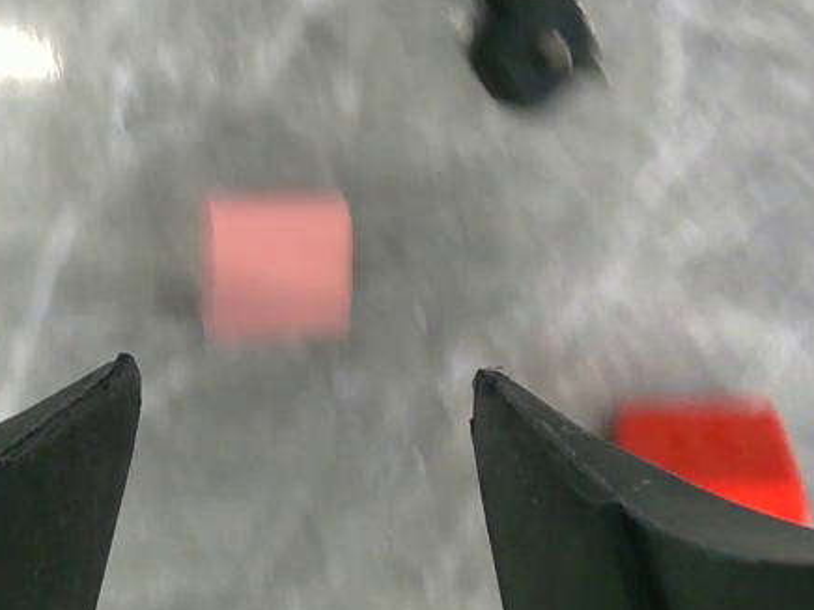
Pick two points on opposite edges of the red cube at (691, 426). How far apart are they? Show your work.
True size ≈ 6.9 cm
Edge pixels: (632, 401), (800, 473)
Apparent size = √((800 − 632)² + (473 − 401)²) = 183 px
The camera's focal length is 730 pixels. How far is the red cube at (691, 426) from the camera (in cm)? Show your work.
Distance = focal length × true size ÷ apparent size = 730 × 6.9 ÷ 183 = 27.5 cm
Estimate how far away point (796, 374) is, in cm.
33.3
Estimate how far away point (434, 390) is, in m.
0.27
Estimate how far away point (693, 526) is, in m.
0.07
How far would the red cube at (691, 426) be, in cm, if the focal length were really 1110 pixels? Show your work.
Distance = focal length × true size ÷ apparent size = 1110 × 6.9 ÷ 183 = 41.9 cm
